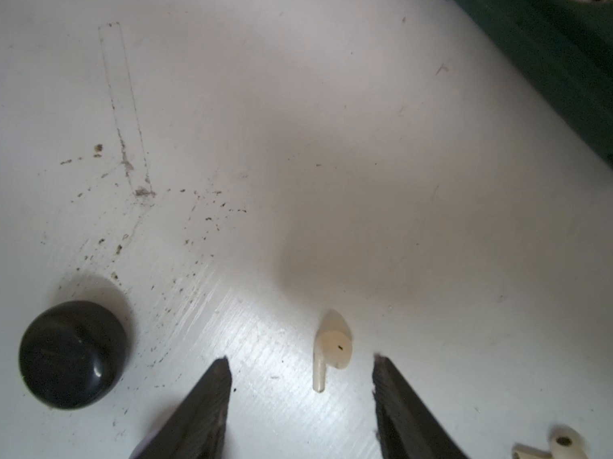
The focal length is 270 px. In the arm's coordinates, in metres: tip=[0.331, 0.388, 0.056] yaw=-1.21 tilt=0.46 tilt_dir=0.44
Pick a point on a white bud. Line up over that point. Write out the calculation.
White bud: at (331, 348)
Spot straight below the gripper: (302, 327)
Offset right in the picture ≈ 0.014 m
Offset up in the picture ≈ -0.010 m
Picture right, in the arm's axes = (cos(yaw), sin(yaw)) = (cos(-1.21), sin(-1.21)) = (0.353, -0.936)
Picture up, in the arm's axes = (-sin(yaw), cos(yaw)) = (0.936, 0.353)
Move = offset right * picture right + offset up * picture up = 0.014 * (0.353, -0.936) + (-0.010) * (0.936, 0.353) = (-0.004, -0.017) m
Target = tip + move = (0.331, 0.388) + (-0.004, -0.017) = (0.327, 0.371) m
Distance to move = sqrt((-0.004)^2 + (-0.017)^2) = 0.017 m
Already lined up (within 0.02 m)? 0.017 < 0.02, so yes
